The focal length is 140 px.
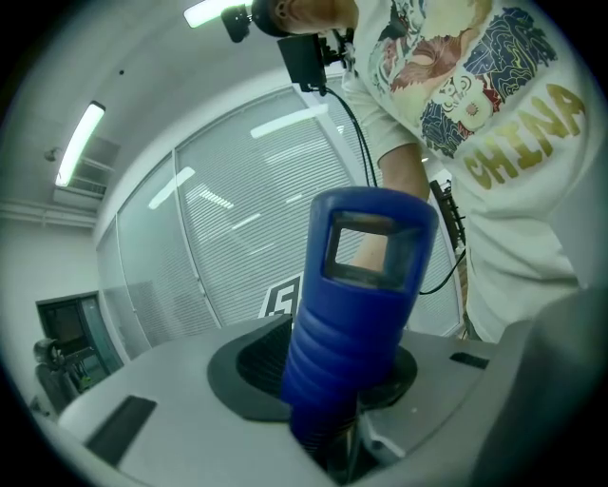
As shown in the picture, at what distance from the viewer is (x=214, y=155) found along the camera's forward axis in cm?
98.6

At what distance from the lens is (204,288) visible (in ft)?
3.14

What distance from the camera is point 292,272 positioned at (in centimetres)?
91.9

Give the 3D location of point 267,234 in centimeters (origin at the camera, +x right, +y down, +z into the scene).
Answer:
(-26.8, -5.1, 93.4)

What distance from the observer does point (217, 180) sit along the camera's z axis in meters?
0.97

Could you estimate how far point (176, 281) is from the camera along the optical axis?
3.185ft

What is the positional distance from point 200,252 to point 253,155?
0.85 meters

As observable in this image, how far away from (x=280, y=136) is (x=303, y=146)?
0.21 meters

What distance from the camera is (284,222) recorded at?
0.93 metres

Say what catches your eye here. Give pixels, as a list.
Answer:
- blue ribbed grip (355, 315)

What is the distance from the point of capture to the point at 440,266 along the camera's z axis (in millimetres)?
884

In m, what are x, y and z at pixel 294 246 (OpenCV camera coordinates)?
(-0.082, 0.030, 0.919)

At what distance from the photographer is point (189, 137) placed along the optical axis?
1.00 metres

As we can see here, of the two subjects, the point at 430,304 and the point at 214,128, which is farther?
the point at 214,128

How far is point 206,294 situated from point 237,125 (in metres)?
1.45

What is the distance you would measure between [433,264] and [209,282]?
67.71 inches

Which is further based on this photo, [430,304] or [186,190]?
[186,190]
